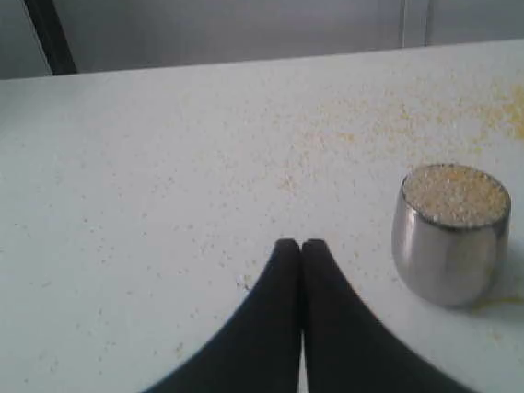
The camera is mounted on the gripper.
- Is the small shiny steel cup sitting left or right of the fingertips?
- To reach the small shiny steel cup, the hand has to go right.
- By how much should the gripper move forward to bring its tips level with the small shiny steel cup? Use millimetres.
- The forward offset of the small shiny steel cup from the gripper's fingertips along the approach axis is 140 mm.
